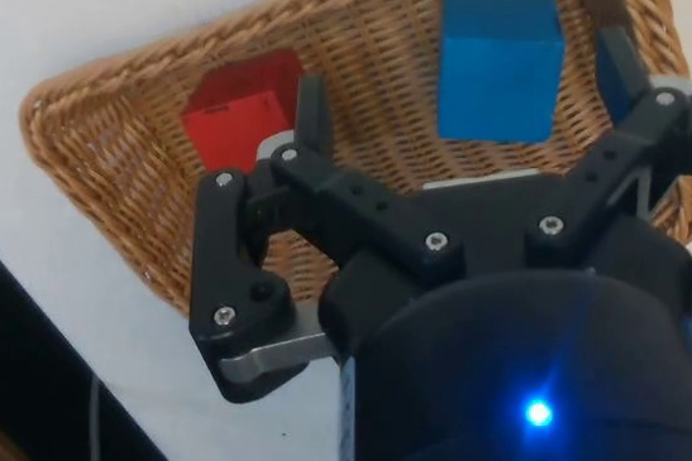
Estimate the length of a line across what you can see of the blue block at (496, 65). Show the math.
Actual size ≈ 4.9 cm
Endpoints: (440, 63), (560, 68)
Apparent size = sqrt((560 - 440)^2 + (68 - 63)^2) = 120 px
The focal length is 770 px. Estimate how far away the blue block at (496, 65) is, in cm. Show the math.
Distance from the camera = focal length * actual size / apparent size = 770 * 4.9 / 120 = 31.4 cm
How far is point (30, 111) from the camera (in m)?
0.364
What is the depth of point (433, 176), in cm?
42.5
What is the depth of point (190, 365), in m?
0.583
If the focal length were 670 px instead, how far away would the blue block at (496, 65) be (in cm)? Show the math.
Distance from the camera = focal length * actual size / apparent size = 670 * 4.9 / 120 = 27.4 cm
